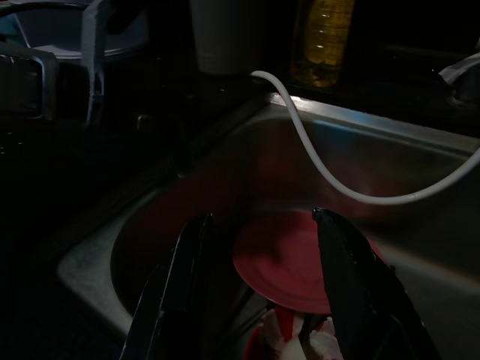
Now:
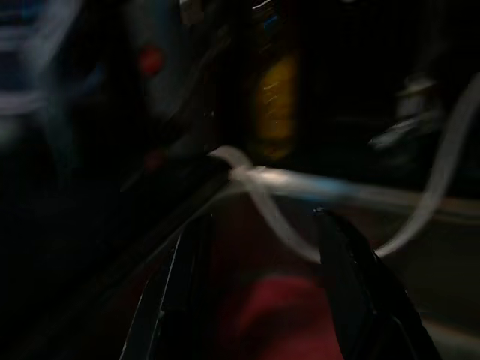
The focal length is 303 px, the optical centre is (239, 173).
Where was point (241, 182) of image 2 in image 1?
[280, 108]
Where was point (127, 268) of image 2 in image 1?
[160, 176]
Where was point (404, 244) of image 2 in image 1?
[445, 190]
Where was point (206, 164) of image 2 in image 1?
[243, 85]
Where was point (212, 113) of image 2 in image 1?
[256, 28]
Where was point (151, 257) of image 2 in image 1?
[184, 170]
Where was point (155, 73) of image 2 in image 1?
out of view
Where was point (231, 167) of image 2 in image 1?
[270, 90]
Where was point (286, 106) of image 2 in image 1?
[341, 26]
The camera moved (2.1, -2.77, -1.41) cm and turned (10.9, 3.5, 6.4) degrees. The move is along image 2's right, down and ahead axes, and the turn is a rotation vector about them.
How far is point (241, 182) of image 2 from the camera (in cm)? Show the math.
In image 1: (280, 108)
Lens distortion: small
Without the rotation = (280, 108) rotated by (-10.9, -3.5, -6.4) degrees = (256, 164)
Parallax in y = 164 - 182 = -18 px
Pixels from centre = 164 - 173 = -9 px
Depth = (focal length × move down - pixels from centre × move ahead) / parallax = (303 × (-2.77) - (-9) × (-1.41)) / (-18) = (-839.31 - 12.69) / (-18) = -852 / (-18) = 47.3 cm
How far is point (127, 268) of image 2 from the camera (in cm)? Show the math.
In image 1: (160, 176)
Lens distortion: small
Without the rotation = (160, 176) rotated by (-10.9, -3.5, -6.4) degrees = (142, 245)
Parallax in y = 245 - 268 = -23 px
Pixels from centre = 245 - 173 = 72 px
Depth = (focal length × move down - pixels from centre × move ahead) / parallax = (303 × (-2.77) - 72 × (-1.41)) / (-23) = (-839.31 - (-101.52)) / (-23) = -737.79 / (-23) = 32.1 cm
